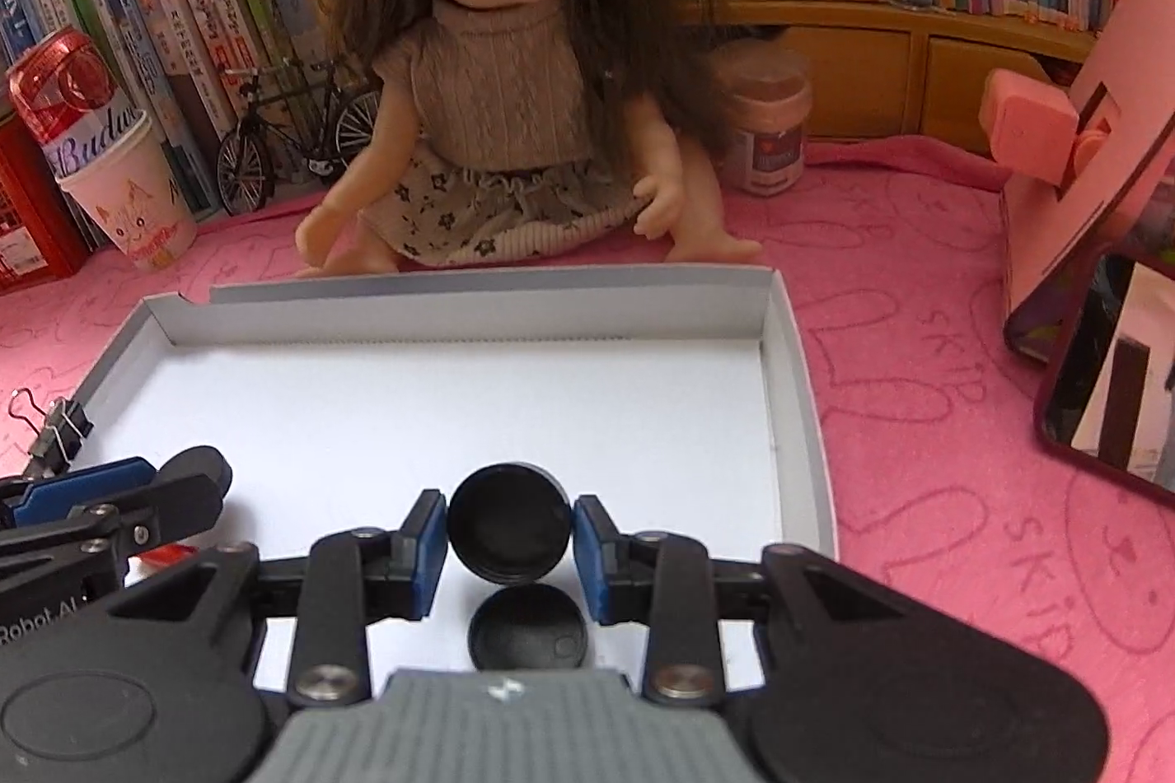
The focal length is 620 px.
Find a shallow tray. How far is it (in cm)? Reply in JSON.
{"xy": [655, 386], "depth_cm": 22.1}
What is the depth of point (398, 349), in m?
0.262
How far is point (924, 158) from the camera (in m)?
0.286
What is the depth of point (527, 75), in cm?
25.1
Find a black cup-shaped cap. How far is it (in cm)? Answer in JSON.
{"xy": [508, 516], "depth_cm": 14.5}
